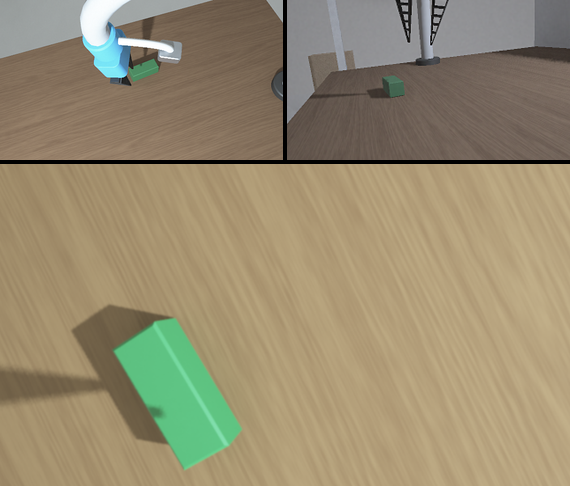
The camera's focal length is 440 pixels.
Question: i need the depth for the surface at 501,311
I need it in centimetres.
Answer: 22.5 cm

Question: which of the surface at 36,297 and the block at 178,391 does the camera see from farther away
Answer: the surface at 36,297

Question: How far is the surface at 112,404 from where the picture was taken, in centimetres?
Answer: 26.4 cm

